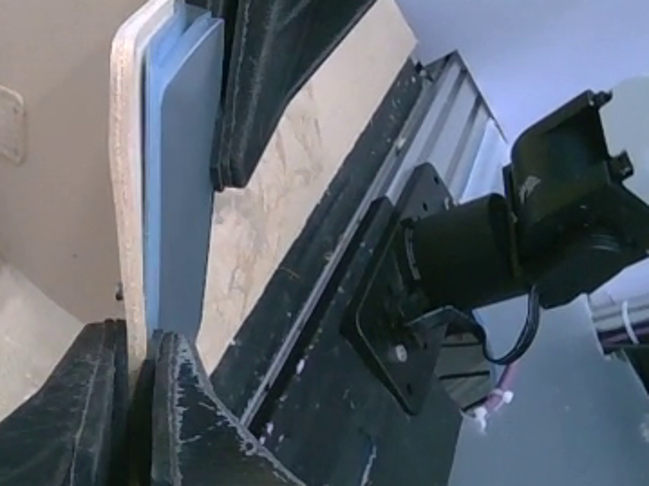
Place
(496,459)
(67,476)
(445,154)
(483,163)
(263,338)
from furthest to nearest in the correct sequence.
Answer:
(483,163) → (445,154) → (496,459) → (263,338) → (67,476)

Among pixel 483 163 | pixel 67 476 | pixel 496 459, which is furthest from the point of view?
pixel 483 163

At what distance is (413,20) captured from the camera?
729 millimetres

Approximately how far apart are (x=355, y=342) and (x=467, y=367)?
0.11 meters

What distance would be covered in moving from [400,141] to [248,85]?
0.41m

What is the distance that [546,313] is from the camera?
69.9 centimetres

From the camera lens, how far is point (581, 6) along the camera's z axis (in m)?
0.69

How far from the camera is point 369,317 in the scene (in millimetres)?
435

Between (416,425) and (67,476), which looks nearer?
(67,476)

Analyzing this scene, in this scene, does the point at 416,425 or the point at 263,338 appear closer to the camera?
the point at 263,338

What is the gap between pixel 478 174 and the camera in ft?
2.21

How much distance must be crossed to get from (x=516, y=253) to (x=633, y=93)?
0.327ft

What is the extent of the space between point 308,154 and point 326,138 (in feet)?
0.10

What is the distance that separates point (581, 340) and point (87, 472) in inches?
28.47

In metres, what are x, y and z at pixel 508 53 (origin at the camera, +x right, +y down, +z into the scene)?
(0.160, -0.170, 0.728)

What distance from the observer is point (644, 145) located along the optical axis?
396 millimetres

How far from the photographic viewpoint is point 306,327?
400 mm

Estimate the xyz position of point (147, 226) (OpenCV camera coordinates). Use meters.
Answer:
(-0.030, -0.003, 0.128)

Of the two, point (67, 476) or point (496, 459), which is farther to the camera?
point (496, 459)

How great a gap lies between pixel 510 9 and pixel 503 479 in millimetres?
400

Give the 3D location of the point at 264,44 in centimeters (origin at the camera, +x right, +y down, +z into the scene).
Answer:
(-1.4, -4.5, 17.7)

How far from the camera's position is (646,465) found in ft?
2.57

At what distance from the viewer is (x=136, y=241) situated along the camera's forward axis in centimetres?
12.4
